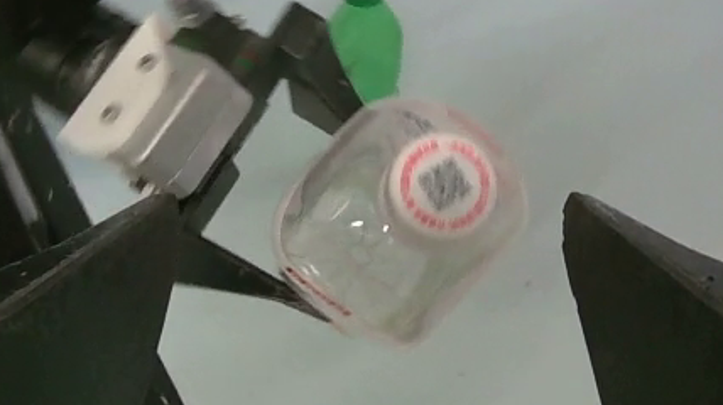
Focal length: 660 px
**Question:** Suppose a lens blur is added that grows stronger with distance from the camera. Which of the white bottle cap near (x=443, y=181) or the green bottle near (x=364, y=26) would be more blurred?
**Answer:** the green bottle

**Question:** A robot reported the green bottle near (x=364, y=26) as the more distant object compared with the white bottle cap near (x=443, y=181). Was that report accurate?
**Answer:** yes

